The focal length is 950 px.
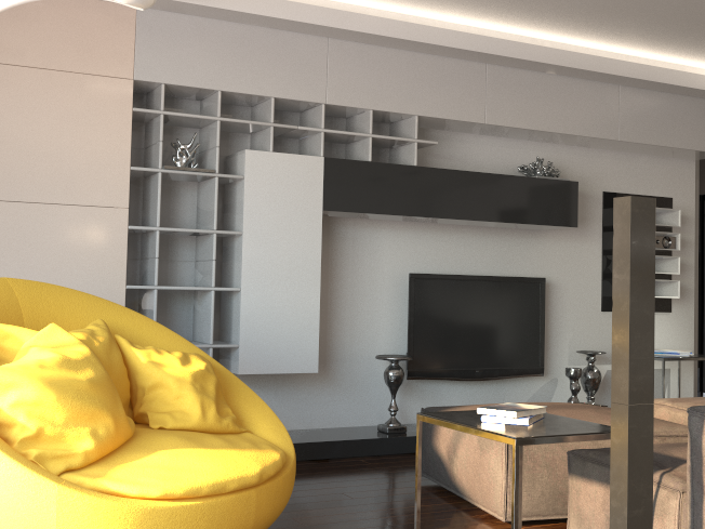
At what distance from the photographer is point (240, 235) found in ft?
18.0

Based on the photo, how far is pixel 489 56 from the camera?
19.8 ft

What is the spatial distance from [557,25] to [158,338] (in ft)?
10.9

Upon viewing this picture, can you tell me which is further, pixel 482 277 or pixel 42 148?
pixel 482 277

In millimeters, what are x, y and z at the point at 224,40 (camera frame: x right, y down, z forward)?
(-724, -1271, 5423)

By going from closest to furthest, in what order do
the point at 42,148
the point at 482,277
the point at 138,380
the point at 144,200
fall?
the point at 138,380
the point at 42,148
the point at 144,200
the point at 482,277

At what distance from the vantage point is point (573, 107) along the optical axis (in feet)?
21.3

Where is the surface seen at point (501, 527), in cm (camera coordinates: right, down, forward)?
(63, 111, 402)

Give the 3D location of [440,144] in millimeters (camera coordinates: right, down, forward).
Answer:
(605, -822, 6475)

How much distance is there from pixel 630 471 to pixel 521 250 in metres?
4.23

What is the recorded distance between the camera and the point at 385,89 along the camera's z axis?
5.86m

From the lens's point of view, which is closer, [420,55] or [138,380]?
[138,380]

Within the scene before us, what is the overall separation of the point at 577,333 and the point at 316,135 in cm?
258

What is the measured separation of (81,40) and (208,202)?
1105 millimetres

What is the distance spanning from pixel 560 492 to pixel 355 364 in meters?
2.32

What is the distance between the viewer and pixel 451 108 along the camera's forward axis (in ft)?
19.9

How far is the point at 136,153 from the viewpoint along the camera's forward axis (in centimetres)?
556

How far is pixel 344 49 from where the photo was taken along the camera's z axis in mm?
5745

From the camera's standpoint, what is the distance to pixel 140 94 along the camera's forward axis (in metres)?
5.57

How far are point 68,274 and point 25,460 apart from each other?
2.39m

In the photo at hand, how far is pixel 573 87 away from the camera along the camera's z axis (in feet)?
21.3

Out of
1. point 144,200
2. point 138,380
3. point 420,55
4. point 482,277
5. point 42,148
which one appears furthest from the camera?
point 482,277
